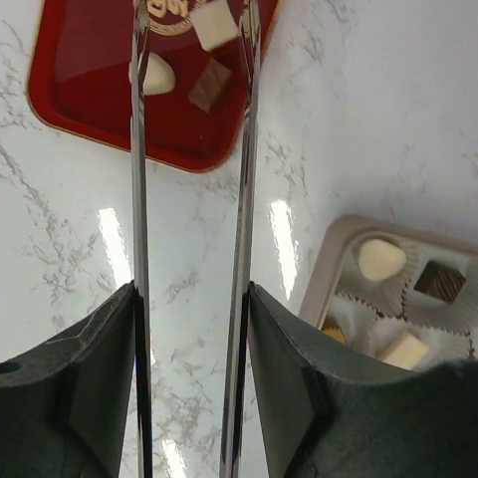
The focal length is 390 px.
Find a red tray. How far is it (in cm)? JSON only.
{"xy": [77, 82], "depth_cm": 30.9}
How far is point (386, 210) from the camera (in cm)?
30.5
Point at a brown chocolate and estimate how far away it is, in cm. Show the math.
Position in the image: (208, 90)
Edge pixels: (197, 107), (222, 65)
Apparent span = √((222 - 197)² + (107 - 65)²) = 49 px
Real span ≈ 3.4 cm
Distance from the camera = focal length · real span / apparent span = 390 · 3.4 / 49 = 27.1 cm
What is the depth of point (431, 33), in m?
0.27
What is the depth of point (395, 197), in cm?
30.1
